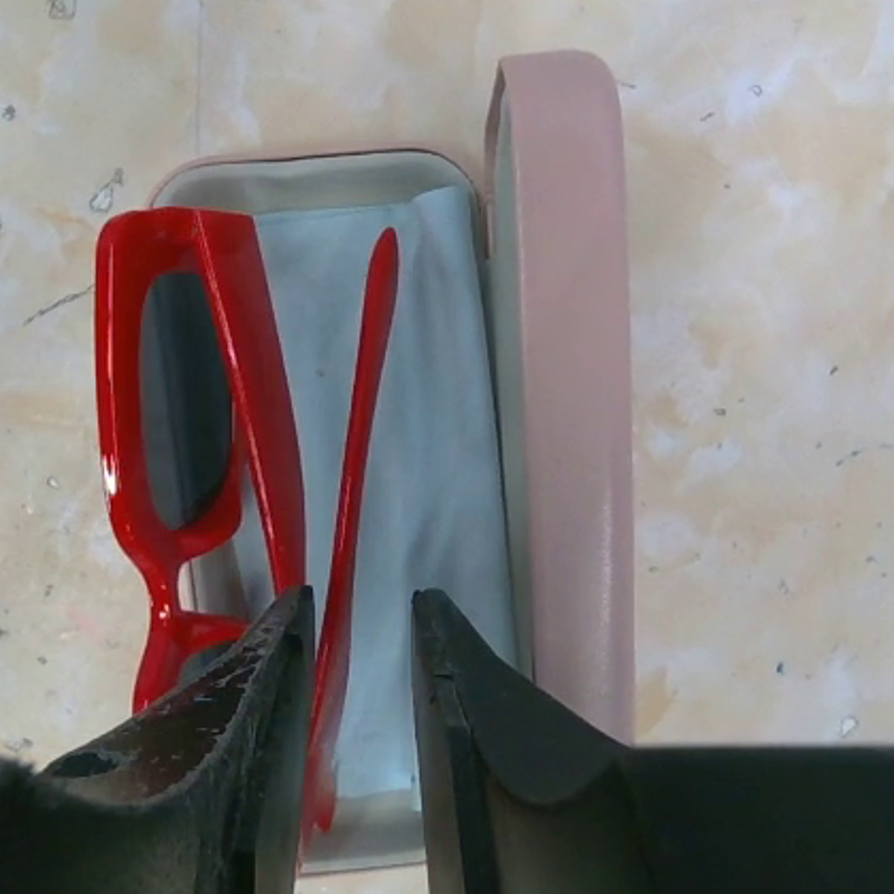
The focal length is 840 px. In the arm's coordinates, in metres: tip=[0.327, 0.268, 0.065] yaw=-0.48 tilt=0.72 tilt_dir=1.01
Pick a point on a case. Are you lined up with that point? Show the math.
Case: pixel (548, 218)
Spot straight below the gripper: (357, 566)
Error right in the picture ≈ 0.020 m
Error up in the picture ≈ 0.060 m
Picture right, in the arm's axes = (cos(yaw), sin(yaw)) = (cos(-0.48), sin(-0.48)) = (0.887, -0.462)
Picture up, in the arm's axes = (-sin(yaw), cos(yaw)) = (0.462, 0.887)
Move = error right · picture right + error up · picture up = 0.020 · (0.887, -0.462) + 0.060 · (0.462, 0.887) = (0.045, 0.044) m
New position = tip + move = (0.327, 0.268) + (0.045, 0.044) = (0.372, 0.312) m
Distance to move = √(0.045² + 0.044²) = 0.063 m
Lined up (within 0.02 m)? 0.063 ≥ 0.02, so no
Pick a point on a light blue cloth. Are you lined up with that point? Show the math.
Light blue cloth: pixel (435, 488)
Spot straight below the gripper: (357, 566)
Error right in the picture ≈ 0.016 m
Error up in the picture ≈ 0.016 m
Picture right, in the arm's axes = (cos(yaw), sin(yaw)) = (cos(-0.48), sin(-0.48)) = (0.887, -0.462)
Picture up, in the arm's axes = (-sin(yaw), cos(yaw)) = (0.462, 0.887)
Move = error right · picture right + error up · picture up = 0.016 · (0.887, -0.462) + 0.016 · (0.462, 0.887) = (0.022, 0.007) m
New position = tip + move = (0.327, 0.268) + (0.022, 0.007) = (0.349, 0.275) m
Distance to move = √(0.022² + 0.007²) = 0.023 m
Lined up (within 0.02 m)? 0.023 ≥ 0.02, so no
